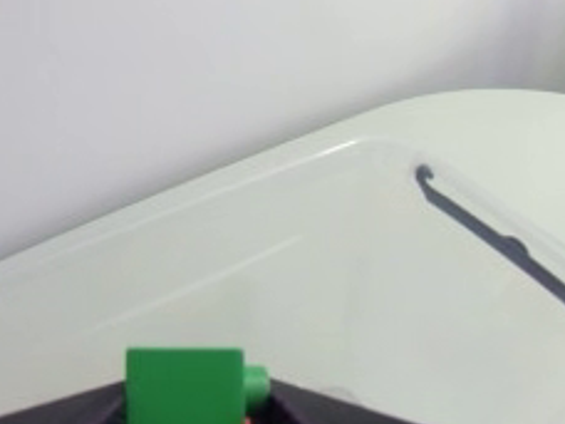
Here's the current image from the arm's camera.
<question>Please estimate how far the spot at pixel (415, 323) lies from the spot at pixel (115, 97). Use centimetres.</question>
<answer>33.0</answer>
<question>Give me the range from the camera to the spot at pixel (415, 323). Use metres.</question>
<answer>0.315</answer>
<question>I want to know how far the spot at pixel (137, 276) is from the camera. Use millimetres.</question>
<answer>239</answer>
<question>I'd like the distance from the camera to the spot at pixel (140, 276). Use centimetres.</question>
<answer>24.0</answer>
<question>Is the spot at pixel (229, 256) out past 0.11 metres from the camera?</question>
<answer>Yes.</answer>
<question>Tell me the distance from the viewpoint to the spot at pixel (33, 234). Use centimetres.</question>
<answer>49.4</answer>
